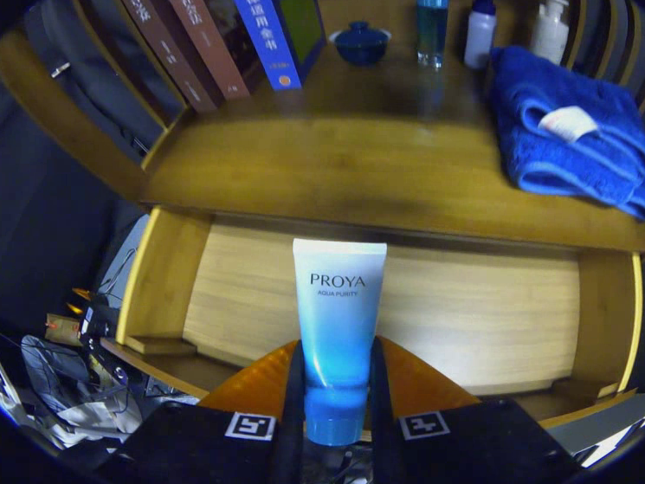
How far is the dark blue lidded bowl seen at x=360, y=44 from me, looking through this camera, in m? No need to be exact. Approximately 0.24 m.
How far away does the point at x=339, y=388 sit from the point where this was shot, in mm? Approximately 124 mm.
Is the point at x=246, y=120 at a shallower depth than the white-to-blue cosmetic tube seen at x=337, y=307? No.
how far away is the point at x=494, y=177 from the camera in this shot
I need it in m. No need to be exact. Looks like 0.20 m.
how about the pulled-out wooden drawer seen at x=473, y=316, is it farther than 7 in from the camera Yes.
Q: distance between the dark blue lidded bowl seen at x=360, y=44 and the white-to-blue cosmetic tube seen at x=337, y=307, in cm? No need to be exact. About 30 cm.
